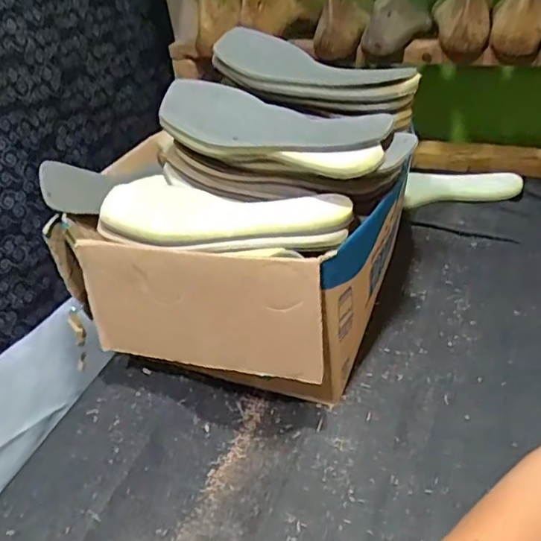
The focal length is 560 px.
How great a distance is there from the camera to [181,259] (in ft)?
1.561

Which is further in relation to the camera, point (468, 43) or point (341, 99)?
point (468, 43)

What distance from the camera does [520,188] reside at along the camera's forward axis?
30.43 inches

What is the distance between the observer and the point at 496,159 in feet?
2.881

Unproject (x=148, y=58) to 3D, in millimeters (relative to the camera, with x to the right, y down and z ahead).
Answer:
(-196, -342, 906)

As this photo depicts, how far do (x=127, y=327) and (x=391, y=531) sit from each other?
291 millimetres

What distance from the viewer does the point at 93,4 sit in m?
0.773

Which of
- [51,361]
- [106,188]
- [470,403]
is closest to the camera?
[470,403]

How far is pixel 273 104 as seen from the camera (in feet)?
1.975

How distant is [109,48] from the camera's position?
0.817 m

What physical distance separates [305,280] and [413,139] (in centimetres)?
16.9

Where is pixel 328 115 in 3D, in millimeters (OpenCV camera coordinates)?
(61, -161, 583)

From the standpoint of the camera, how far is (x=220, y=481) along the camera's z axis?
53.0 centimetres

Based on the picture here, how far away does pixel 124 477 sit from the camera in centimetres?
50.9

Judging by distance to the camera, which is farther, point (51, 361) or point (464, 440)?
point (51, 361)

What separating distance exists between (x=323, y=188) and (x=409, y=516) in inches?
11.66

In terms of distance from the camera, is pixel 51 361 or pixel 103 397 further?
pixel 51 361

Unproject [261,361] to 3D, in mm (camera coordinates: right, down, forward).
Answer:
(-8, 81, 498)

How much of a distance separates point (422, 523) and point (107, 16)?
2.475ft

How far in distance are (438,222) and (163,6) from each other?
54.4 cm

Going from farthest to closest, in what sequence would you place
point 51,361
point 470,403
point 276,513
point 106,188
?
point 51,361 > point 106,188 > point 470,403 > point 276,513

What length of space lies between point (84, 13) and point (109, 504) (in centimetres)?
62.5

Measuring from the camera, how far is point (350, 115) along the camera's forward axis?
0.556m
